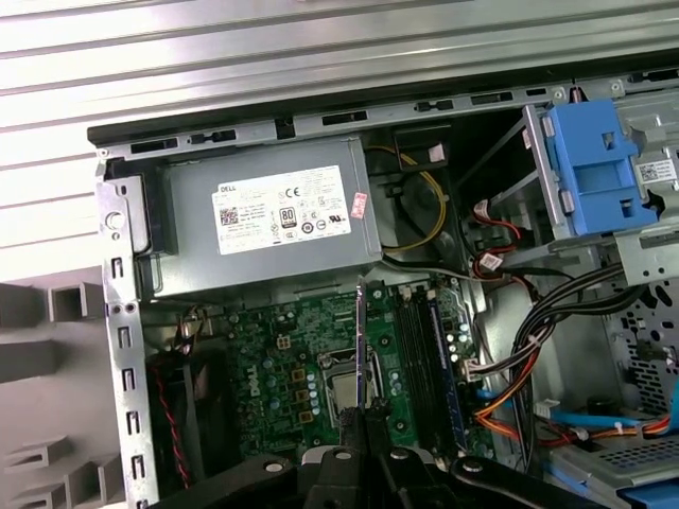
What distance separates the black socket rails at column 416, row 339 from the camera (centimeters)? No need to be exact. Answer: 38 centimeters
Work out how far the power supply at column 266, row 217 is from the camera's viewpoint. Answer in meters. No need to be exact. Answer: 0.25 meters
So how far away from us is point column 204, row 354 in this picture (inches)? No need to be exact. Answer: 11 inches
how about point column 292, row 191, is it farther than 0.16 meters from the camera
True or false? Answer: true
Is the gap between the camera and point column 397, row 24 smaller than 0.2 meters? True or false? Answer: false
